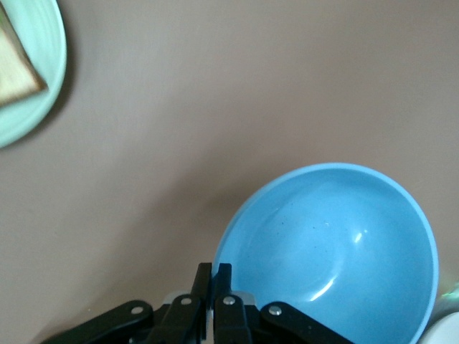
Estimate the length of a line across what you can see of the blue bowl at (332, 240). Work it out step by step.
Real size ≈ 12.2 cm
Edges: (239, 210), (437, 283)
Apparent size = √((437 − 239)² + (283 − 210)²) = 211 px
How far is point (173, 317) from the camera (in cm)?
10.4
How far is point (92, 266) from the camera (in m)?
0.309
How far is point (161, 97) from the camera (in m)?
0.291
